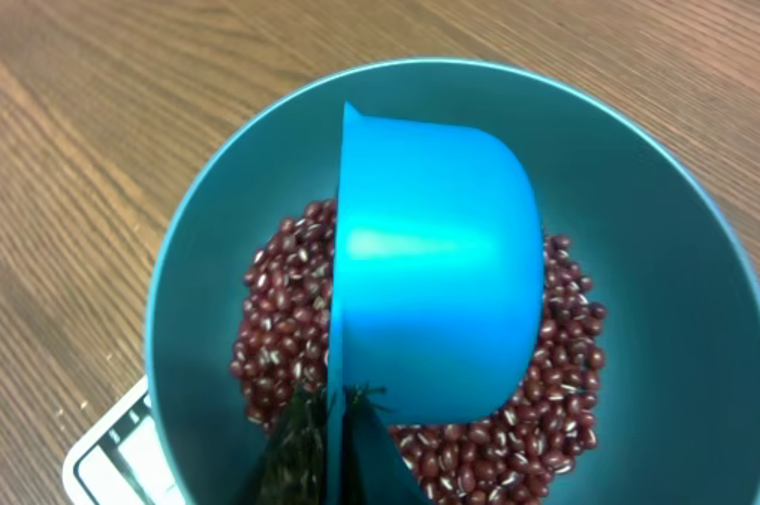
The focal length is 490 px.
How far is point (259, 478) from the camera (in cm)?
6.2
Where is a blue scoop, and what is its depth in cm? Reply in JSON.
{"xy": [437, 301], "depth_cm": 9.5}
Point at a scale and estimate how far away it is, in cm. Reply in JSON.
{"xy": [117, 475], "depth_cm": 19.3}
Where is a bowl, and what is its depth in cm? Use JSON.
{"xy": [690, 411], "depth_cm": 14.1}
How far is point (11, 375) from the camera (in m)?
0.222
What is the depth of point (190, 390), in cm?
14.1
